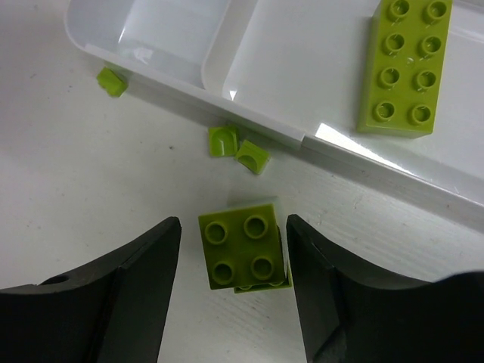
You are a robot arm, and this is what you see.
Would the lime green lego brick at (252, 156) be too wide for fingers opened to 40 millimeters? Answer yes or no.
No.
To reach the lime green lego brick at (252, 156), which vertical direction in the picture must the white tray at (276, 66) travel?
Down.
